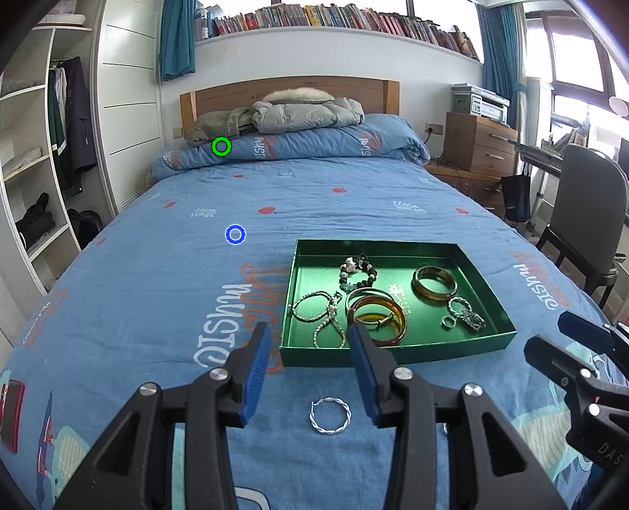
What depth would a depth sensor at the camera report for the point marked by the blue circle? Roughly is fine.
20 inches
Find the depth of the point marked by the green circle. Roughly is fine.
44 inches
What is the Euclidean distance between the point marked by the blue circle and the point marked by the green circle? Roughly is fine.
34 inches
